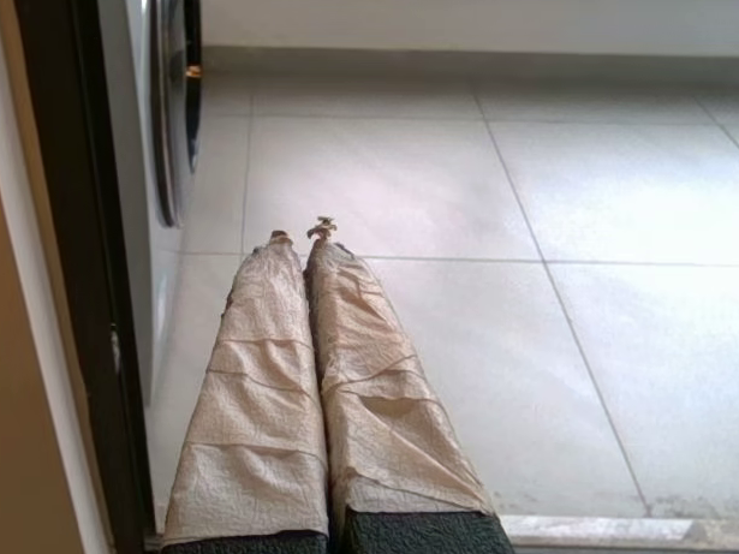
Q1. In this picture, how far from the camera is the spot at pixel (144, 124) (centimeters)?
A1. Depth: 80.9 centimeters.

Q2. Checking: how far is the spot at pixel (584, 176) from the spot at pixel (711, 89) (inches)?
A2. ~18.7 inches

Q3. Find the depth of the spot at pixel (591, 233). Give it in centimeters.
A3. Roughly 163.2 centimeters.

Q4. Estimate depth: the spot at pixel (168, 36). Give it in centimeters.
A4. Around 94.6 centimeters.

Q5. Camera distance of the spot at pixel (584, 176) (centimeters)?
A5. Close to 176.3 centimeters.

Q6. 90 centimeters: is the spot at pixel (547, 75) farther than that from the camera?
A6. Yes

